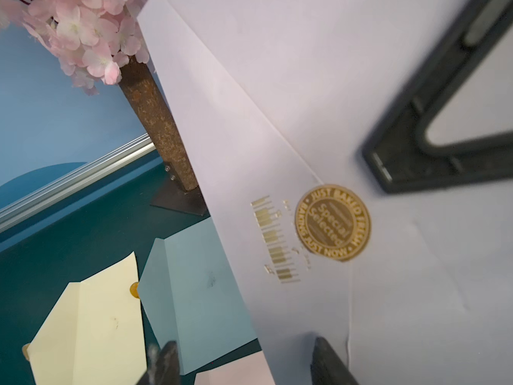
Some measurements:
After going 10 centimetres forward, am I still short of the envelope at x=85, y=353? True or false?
true
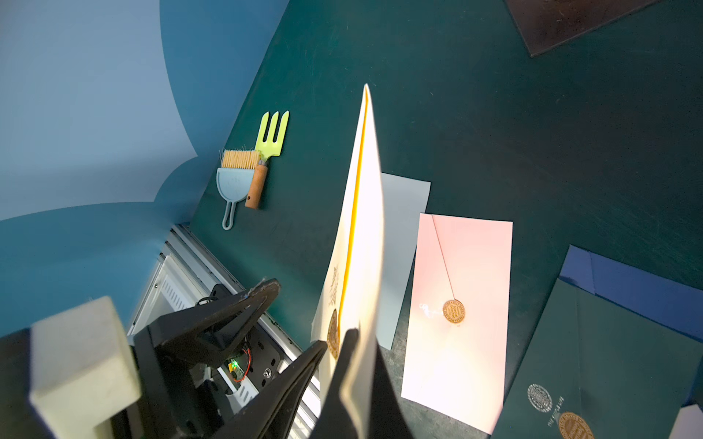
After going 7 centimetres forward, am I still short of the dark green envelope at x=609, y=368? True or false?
true
